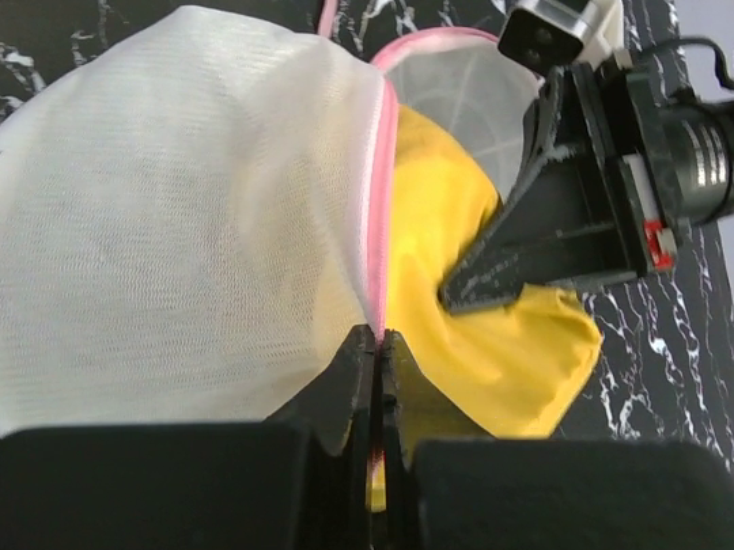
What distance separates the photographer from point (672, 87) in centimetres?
51.4

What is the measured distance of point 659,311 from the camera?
1.625ft

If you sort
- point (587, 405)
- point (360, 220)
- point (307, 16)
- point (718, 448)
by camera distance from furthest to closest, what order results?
point (718, 448) > point (587, 405) > point (307, 16) > point (360, 220)

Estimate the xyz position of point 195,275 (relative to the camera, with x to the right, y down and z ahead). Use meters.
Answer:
(-0.055, 0.000, 0.173)

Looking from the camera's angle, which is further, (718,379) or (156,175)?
(718,379)

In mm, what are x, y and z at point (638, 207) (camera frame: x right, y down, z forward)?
(111, -28, 211)

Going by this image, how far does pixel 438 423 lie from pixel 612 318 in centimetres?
41.6

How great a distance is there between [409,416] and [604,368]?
408mm

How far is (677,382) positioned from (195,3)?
0.53 m

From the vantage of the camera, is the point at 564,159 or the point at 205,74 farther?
the point at 564,159

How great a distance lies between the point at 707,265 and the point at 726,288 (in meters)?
0.06

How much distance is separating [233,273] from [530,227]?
0.13 metres

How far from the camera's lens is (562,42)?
10.19 inches

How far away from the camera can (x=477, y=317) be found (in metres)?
0.22

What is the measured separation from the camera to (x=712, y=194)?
22.6 cm

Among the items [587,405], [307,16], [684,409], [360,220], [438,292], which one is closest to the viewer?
[360,220]

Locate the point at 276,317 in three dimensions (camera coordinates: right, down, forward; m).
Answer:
(-0.027, 0.013, 0.161)

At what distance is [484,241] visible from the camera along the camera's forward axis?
0.738 feet

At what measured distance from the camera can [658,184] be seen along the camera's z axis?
210mm

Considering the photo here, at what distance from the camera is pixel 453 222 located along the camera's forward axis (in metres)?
0.22

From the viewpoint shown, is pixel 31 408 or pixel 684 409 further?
pixel 684 409

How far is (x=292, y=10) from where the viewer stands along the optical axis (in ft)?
0.90

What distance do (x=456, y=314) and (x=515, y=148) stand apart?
14.3cm
